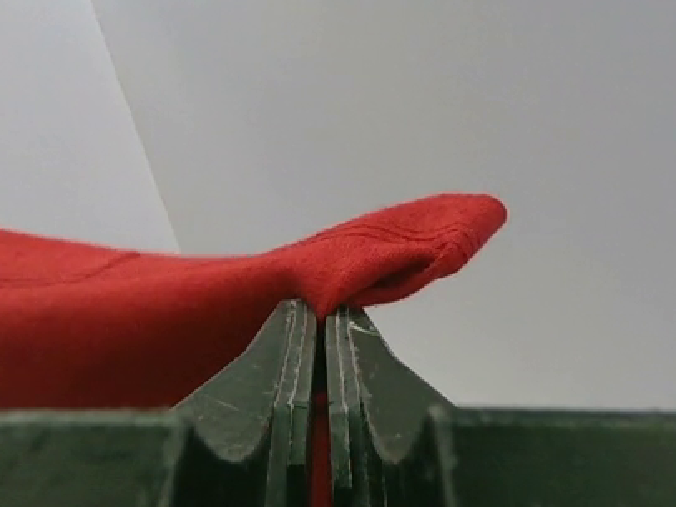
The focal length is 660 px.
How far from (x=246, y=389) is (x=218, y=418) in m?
0.011

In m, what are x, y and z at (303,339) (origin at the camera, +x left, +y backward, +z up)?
(0.006, -0.113, -0.015)

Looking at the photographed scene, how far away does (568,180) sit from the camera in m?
0.722

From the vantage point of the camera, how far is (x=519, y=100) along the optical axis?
2.318ft

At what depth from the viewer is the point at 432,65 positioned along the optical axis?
73.7 centimetres

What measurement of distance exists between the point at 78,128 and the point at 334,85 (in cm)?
42.3

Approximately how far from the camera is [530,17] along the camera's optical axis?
0.658 metres

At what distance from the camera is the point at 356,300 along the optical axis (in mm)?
140

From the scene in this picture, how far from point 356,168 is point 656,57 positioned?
1.251 feet

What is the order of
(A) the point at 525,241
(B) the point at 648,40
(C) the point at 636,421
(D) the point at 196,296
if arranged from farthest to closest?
(A) the point at 525,241 → (B) the point at 648,40 → (D) the point at 196,296 → (C) the point at 636,421

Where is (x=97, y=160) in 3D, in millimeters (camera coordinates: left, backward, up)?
(376, -1005, 146)

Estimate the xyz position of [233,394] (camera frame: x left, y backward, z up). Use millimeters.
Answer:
(14, -87, -18)

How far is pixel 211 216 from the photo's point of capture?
1.055m

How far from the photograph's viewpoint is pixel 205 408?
8.2 cm

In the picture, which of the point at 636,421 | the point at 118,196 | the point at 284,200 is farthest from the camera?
the point at 118,196

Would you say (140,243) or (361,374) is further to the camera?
(140,243)

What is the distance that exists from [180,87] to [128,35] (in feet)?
0.382

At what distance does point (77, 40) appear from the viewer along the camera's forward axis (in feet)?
3.178

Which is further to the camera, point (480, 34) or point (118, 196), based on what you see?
point (118, 196)

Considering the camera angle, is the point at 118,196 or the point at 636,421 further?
the point at 118,196

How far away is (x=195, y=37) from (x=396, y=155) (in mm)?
337

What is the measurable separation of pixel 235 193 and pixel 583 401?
56.9 cm

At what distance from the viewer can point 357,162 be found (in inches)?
33.68
